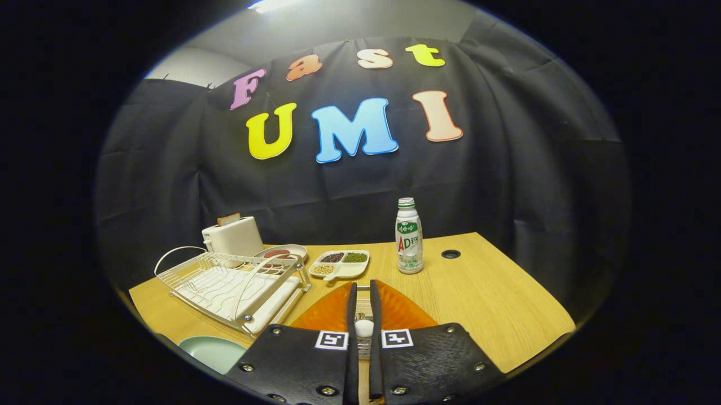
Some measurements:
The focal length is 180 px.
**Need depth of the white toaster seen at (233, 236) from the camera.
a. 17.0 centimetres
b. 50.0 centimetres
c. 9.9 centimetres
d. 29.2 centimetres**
b

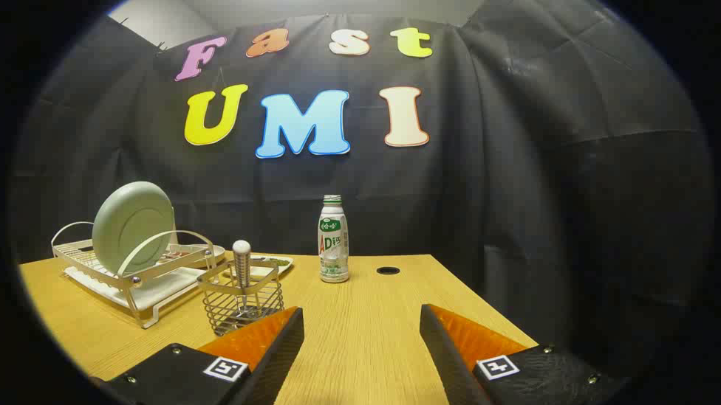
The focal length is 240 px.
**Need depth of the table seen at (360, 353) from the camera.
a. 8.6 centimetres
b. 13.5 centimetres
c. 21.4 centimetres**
c

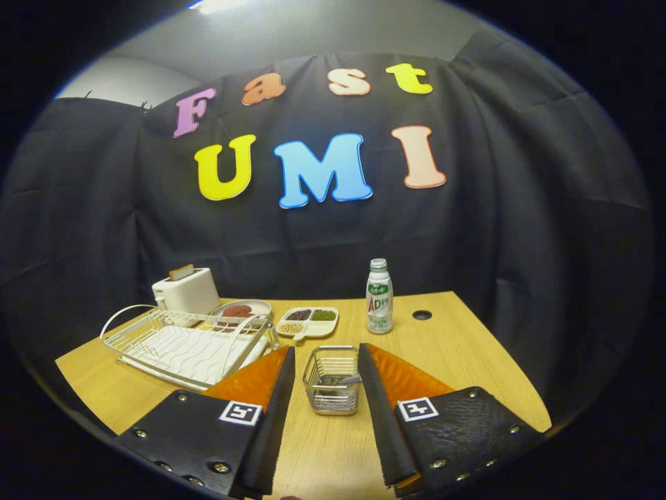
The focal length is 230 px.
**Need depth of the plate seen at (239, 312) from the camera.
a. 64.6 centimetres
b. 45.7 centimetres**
a

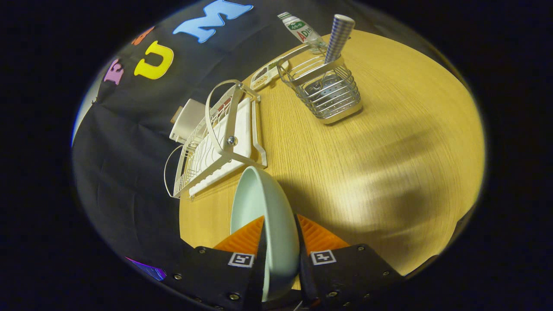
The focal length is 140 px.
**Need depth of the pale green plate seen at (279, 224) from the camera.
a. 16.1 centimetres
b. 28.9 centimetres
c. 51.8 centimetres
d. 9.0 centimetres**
d

